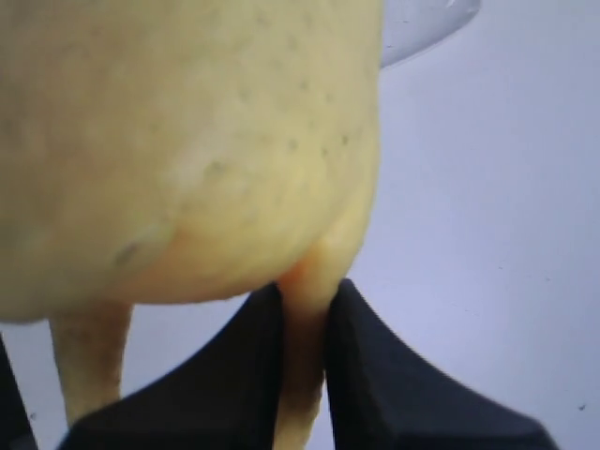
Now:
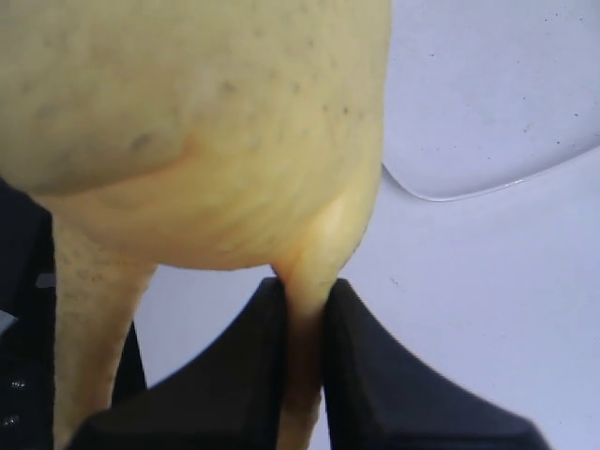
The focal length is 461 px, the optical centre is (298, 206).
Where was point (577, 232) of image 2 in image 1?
[405, 128]
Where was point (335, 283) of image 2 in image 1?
on the gripper
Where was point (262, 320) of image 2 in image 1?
on the gripper
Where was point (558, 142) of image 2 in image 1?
[399, 43]
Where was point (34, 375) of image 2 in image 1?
out of view
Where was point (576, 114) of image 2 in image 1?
[417, 17]
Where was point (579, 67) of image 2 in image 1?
out of view
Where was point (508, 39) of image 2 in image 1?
out of view
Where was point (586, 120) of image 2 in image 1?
[425, 24]
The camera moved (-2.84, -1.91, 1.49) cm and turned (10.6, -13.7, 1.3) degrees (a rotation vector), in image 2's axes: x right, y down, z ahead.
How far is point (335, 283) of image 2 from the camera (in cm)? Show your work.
Same point in image 1: it moves with the camera, so can't triangulate
Estimated depth ~ 11.1 cm
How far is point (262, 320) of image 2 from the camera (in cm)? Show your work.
Same point in image 1: it moves with the camera, so can't triangulate
Estimated depth ~ 9.2 cm
